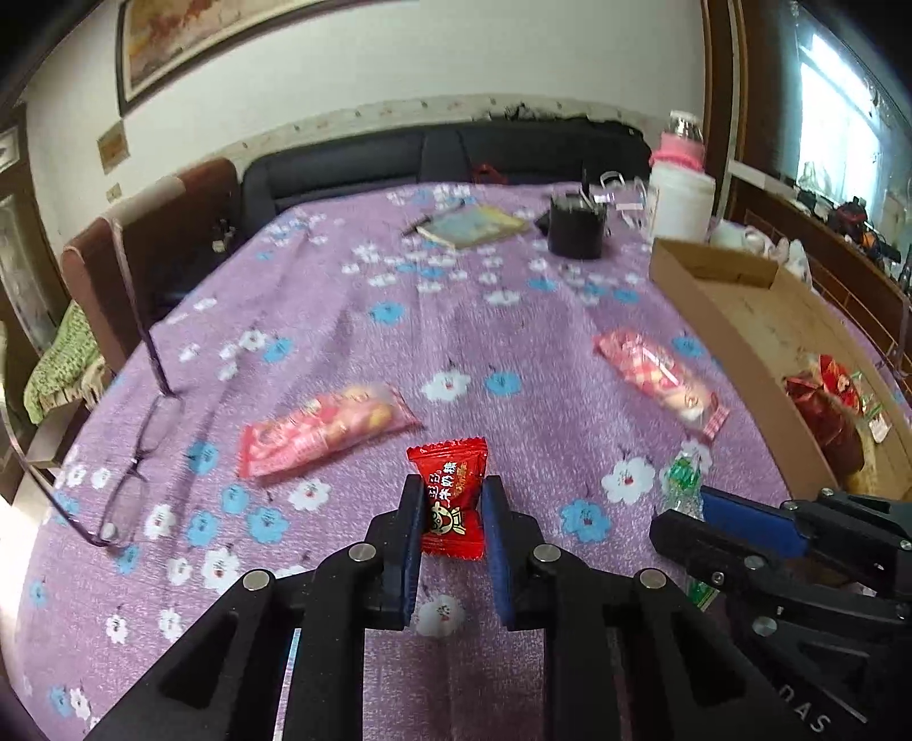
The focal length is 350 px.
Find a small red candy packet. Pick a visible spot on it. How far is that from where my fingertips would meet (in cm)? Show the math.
Where the fingertips would meet: pixel (450, 484), depth ~ 13.1 cm
Small red candy packet: pixel (453, 496), depth ~ 11.5 cm
Forward = object depth - fingertip depth = 11.5 - 13.1 = -1.6 cm
Right of the fingertips ~ 0.1 cm
Down from the fingertips ~ 0.0 cm
Total distance = sqrt(forward**2 + right**2 + down**2) = sqrt((-1.6)**2 + 0.1**2 + 0.0**2) = 1.6 cm
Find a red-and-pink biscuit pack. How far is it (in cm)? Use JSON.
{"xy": [325, 427], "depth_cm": 16.2}
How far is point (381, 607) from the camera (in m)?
0.066
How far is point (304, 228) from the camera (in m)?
0.434
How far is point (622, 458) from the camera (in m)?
0.157
